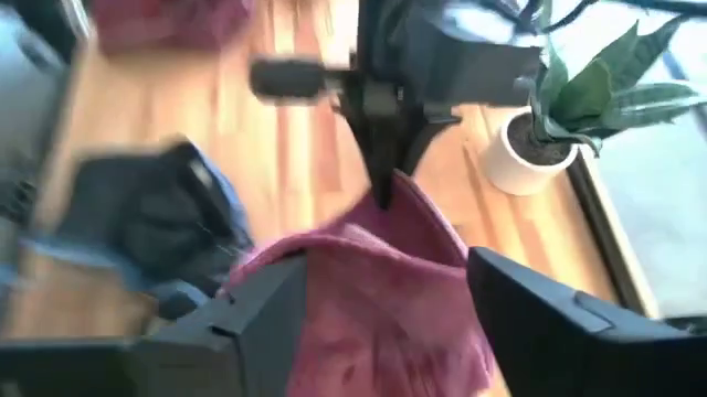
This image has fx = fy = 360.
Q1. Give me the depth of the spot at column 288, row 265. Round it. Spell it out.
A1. nine centimetres

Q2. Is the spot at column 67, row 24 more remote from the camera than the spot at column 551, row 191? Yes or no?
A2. yes

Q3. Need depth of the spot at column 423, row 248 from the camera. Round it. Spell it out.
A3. twenty-one centimetres

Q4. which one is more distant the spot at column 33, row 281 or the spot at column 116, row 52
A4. the spot at column 116, row 52

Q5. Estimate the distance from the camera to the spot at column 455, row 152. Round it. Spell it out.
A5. fifty-two centimetres

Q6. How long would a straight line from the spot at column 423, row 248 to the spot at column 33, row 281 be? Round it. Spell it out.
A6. fifty centimetres

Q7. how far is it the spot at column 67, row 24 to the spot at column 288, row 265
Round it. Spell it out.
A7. seventy-seven centimetres

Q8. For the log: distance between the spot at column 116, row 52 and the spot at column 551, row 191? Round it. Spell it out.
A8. seventy-one centimetres

